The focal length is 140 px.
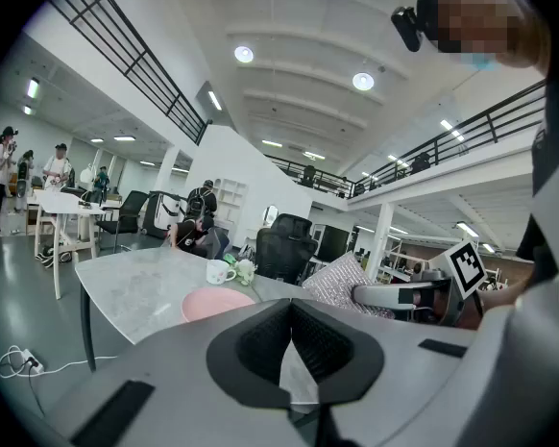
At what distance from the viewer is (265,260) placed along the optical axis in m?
1.11

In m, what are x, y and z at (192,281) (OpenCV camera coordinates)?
(-0.389, 0.252, 0.569)

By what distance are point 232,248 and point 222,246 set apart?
234.7cm

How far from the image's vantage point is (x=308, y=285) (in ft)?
0.59

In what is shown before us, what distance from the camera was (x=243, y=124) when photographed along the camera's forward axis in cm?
548.5

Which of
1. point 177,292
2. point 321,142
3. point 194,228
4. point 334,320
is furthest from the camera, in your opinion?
point 321,142

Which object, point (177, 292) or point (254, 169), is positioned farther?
point (254, 169)

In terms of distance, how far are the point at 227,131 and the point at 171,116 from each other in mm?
1750

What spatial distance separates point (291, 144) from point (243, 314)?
21.776 feet

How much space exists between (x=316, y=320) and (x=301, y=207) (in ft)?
13.51

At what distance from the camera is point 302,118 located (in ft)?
15.61

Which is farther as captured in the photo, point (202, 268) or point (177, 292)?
point (202, 268)

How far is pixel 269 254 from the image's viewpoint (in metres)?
1.10

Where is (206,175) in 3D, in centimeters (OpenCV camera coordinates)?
(-221.4, -144.9, 404.5)

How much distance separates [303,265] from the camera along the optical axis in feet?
3.96

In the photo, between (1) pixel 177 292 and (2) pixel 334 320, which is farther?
(1) pixel 177 292

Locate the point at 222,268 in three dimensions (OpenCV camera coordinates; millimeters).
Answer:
(-257, 200, 612)

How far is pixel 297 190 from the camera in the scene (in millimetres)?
4157

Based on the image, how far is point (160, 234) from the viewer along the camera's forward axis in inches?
112.26

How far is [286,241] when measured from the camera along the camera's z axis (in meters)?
1.09

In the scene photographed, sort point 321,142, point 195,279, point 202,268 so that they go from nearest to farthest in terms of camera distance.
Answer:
point 195,279, point 202,268, point 321,142

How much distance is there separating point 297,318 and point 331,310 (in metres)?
0.03

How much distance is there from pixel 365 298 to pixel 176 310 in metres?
0.51
